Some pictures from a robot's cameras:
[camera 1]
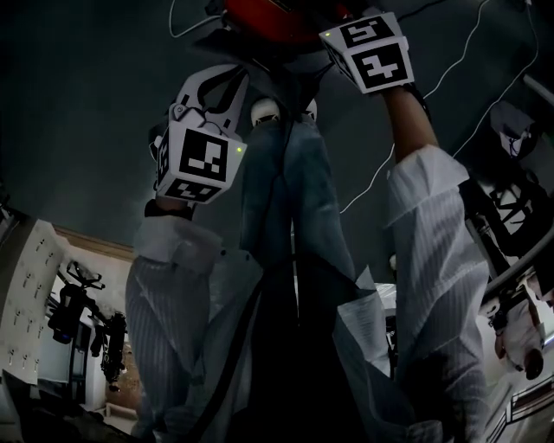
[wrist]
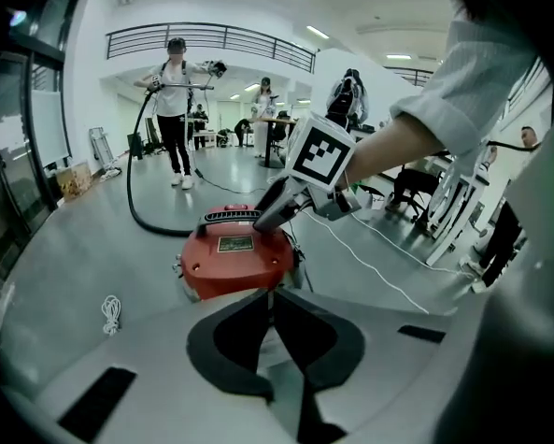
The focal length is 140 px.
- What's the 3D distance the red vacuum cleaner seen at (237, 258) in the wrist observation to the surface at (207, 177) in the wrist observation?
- ~1.88m
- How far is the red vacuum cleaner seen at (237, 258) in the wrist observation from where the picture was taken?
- ~0.22m
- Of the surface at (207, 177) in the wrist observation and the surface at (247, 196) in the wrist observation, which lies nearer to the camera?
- The surface at (247, 196) in the wrist observation
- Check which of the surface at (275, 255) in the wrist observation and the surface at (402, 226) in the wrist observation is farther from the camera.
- The surface at (402, 226) in the wrist observation
